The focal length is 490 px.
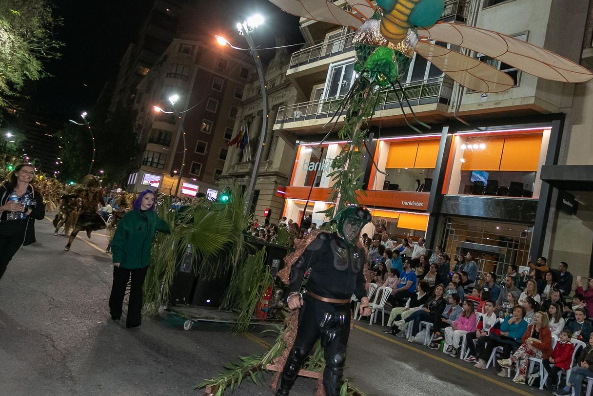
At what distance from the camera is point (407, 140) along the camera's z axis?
72.5 feet

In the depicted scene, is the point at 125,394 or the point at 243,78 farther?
the point at 243,78

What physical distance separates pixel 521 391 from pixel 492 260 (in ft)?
33.5

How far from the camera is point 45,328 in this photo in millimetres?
6041

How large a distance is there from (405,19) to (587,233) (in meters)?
12.7

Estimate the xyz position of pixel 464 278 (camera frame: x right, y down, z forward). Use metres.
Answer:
(4.11, 1.94, 11.43)

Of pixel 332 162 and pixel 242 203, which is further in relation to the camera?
pixel 242 203

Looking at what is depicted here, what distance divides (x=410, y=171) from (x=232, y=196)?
15611 millimetres

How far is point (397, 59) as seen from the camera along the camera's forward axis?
4882 mm

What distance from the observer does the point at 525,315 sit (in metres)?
9.11

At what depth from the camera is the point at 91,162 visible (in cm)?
5818

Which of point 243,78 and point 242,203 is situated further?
point 243,78

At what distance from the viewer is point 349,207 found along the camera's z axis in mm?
4793

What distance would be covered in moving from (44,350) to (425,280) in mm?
8780

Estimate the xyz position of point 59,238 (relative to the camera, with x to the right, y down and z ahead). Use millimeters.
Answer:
(-7571, 1313, 16752)

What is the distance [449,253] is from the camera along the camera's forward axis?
18.3m

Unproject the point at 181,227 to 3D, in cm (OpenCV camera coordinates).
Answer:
(-175, 46, 777)

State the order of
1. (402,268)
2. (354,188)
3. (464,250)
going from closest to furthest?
(354,188), (402,268), (464,250)

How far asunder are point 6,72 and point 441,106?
19.9 m

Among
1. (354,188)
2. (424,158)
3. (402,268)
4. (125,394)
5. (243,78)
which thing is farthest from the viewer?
(243,78)

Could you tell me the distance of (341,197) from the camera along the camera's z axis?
16.9 ft

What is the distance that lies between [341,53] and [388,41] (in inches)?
864

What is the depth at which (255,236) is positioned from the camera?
8689 millimetres
